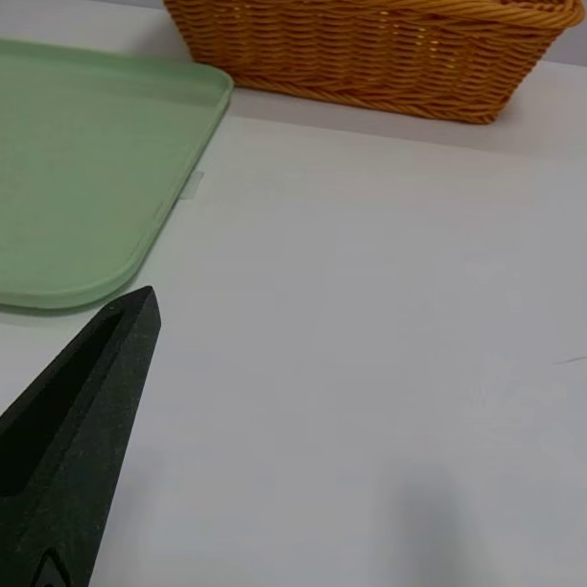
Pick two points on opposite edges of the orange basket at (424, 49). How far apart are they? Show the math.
Real size ≈ 23.9 cm
Edges: (191, 53), (543, 53)
Size in pixels = 543 − 191 = 352 px
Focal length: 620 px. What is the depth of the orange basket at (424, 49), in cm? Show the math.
Distance = focal length × real size / size in pixels = 620 × 23.9 / 352 = 42.1 cm
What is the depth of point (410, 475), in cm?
22.1
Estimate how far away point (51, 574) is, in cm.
7.3
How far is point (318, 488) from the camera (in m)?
0.213
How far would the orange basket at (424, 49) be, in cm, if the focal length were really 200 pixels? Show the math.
Distance = focal length × real size / size in pixels = 200 × 23.9 / 352 = 13.6 cm
